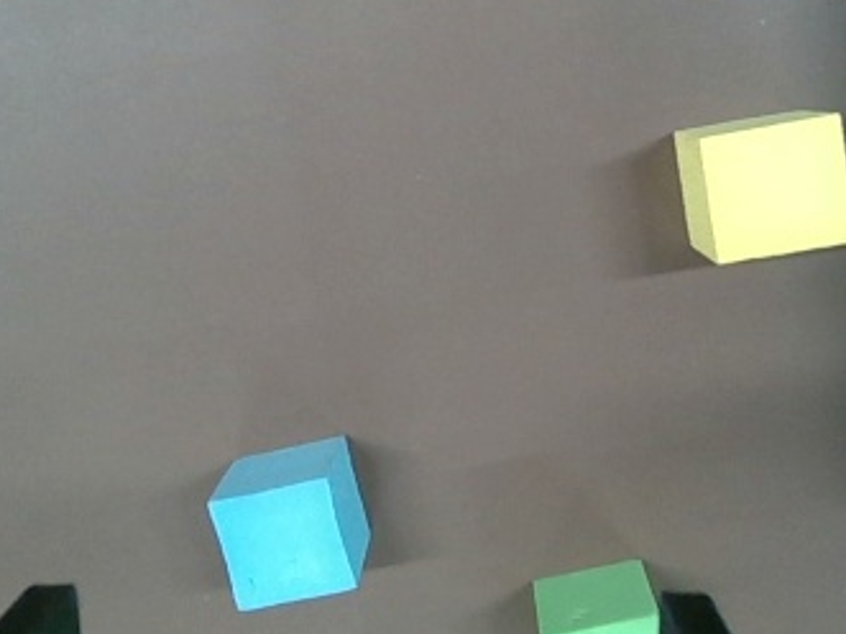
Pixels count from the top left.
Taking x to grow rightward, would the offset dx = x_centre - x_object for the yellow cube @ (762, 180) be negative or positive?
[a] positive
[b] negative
b
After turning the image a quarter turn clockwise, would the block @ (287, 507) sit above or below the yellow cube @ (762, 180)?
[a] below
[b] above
b
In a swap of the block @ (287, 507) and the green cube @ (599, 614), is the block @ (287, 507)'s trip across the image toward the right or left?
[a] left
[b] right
b
